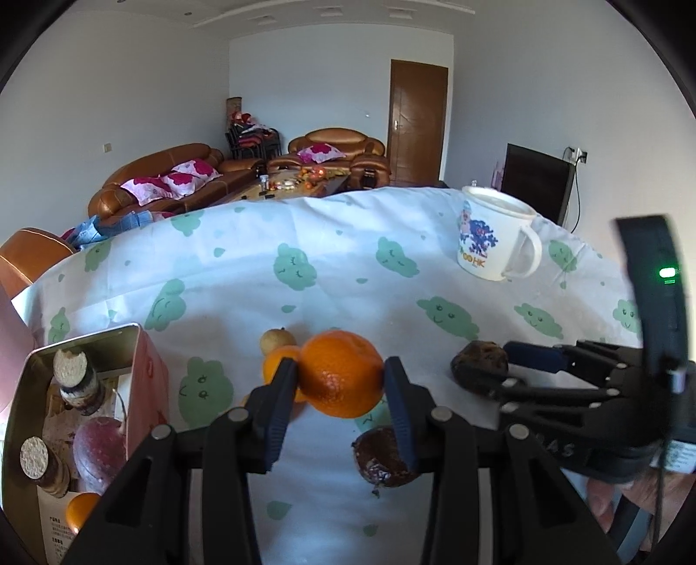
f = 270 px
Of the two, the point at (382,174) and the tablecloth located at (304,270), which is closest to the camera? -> tablecloth located at (304,270)
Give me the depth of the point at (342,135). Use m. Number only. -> 3.22
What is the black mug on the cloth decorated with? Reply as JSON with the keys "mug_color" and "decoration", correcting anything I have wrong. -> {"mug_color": "white, not black", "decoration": "a colorful cartoon-like print with lettering"}
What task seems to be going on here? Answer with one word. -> Sorting
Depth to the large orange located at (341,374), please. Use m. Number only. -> 0.11
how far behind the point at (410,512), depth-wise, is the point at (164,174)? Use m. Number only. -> 1.96
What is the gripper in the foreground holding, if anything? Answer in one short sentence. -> It is holding an orange citrus fruit between its two black fingers.
